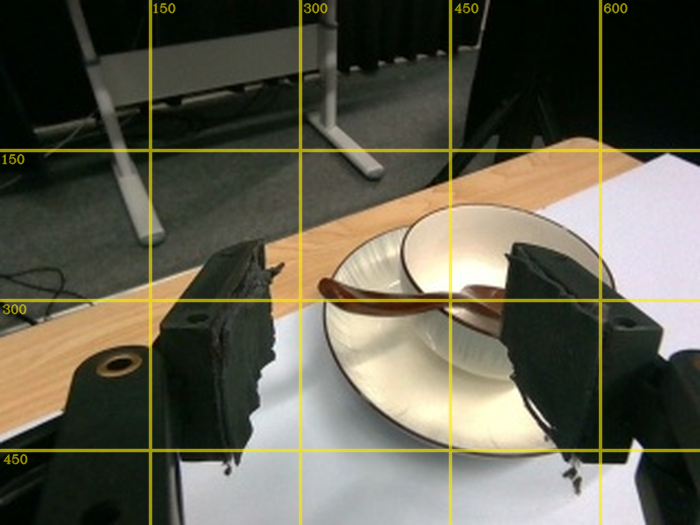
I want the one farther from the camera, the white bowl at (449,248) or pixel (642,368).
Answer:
The white bowl at (449,248)
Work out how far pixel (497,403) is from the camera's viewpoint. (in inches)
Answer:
About 10.5 inches
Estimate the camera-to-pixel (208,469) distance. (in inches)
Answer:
About 9.6 inches
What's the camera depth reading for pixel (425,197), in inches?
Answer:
About 18.7 inches
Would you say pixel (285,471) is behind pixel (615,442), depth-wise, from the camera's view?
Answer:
Yes
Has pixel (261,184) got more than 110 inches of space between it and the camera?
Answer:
No
